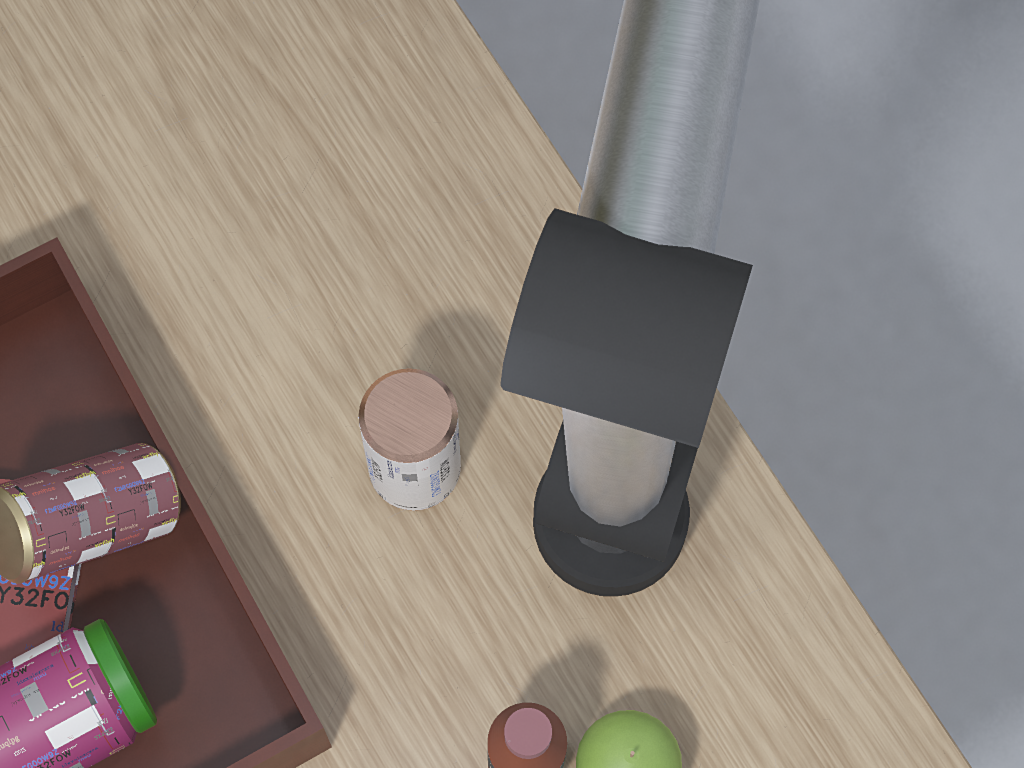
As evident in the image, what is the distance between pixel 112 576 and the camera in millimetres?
1470

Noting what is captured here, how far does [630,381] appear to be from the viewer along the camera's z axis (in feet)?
2.89

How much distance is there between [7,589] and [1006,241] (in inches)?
50.51

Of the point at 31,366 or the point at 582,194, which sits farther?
the point at 31,366

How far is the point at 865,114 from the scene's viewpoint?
2365mm

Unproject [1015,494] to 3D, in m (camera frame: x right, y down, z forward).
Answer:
(0.533, 0.117, 2.216)

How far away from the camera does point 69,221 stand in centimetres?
156.3

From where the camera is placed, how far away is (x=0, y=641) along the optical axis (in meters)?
1.43

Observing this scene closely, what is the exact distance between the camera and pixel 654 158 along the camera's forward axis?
924 mm

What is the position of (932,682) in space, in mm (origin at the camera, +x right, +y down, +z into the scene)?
(432, 306, 2148)

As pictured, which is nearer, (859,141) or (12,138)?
(12,138)

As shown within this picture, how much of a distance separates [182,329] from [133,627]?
0.23m

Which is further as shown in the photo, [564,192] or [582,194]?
[564,192]

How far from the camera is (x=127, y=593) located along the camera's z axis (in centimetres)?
146.6

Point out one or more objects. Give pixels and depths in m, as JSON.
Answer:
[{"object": "can", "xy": [85, 511], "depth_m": 1.366}, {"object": "jar", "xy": [70, 702], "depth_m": 1.334}]

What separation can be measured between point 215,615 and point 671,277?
0.67 metres

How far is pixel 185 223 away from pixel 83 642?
0.36 meters

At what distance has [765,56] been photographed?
2.39 metres
